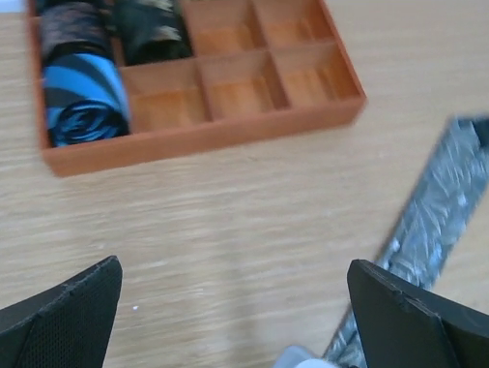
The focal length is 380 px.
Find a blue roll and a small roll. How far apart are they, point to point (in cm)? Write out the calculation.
Blue roll: at (87, 109), depth ≈ 35.1 cm
Small roll: at (72, 27), depth ≈ 38.2 cm
Difference across the image ≈ 9.8 cm
Depth difference = 38.2 − 35.1 = 3.1 cm
Distance = √(difference across the image² + depth difference²) = √(9.8² + 3.1²) = 10.3 cm
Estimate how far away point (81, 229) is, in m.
0.382
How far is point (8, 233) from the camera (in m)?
0.372
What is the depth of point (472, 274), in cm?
41.7
